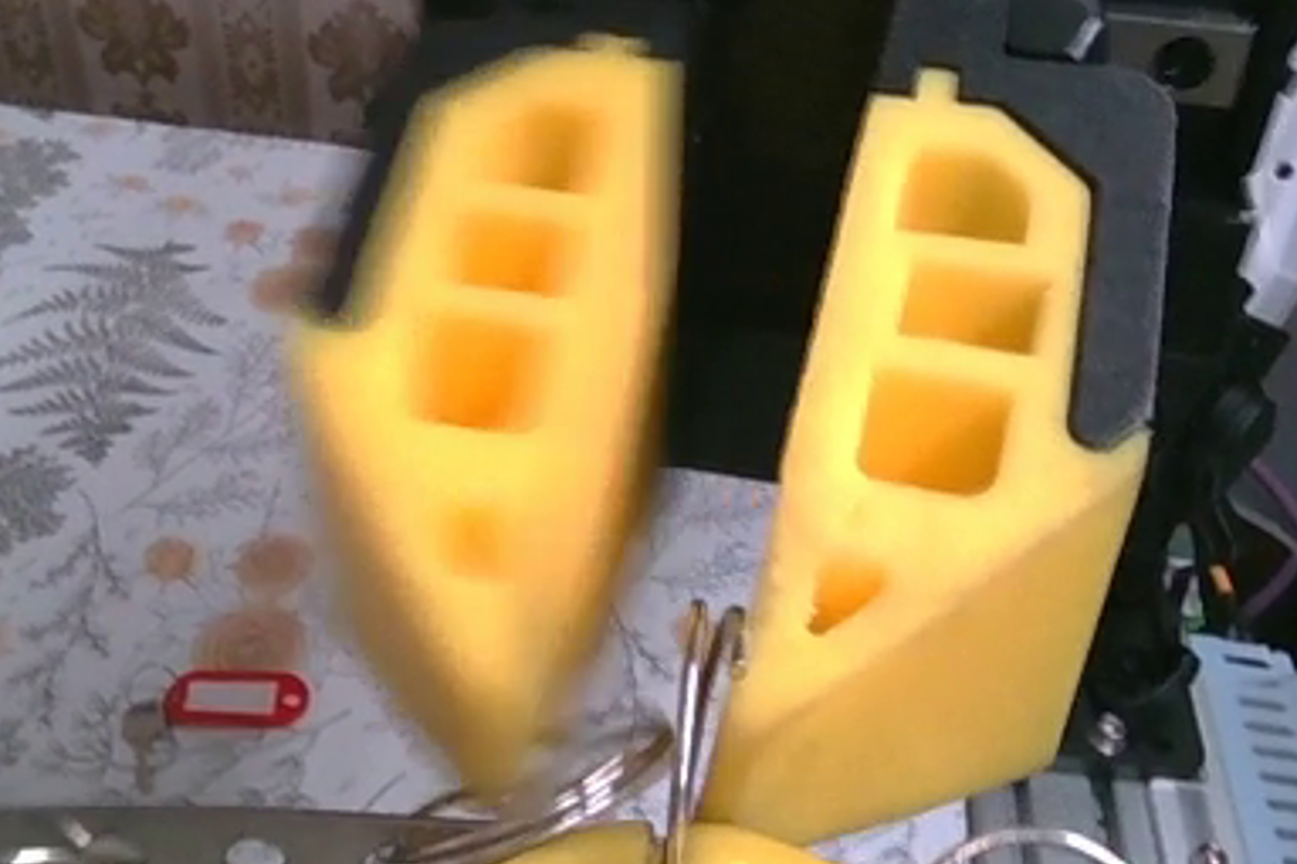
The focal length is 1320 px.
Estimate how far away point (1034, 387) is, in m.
0.098
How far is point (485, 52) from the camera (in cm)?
12.4
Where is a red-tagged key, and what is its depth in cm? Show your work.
Location: (235, 699)
Endpoints: (164, 699), (309, 699)
Span in pixels = 309 − 164 = 145 px
Actual span ≈ 4.9 cm
Depth = focal length × actual span ÷ span in pixels = 1320 × 4.9 ÷ 145 = 44.6 cm
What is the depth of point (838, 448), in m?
0.097
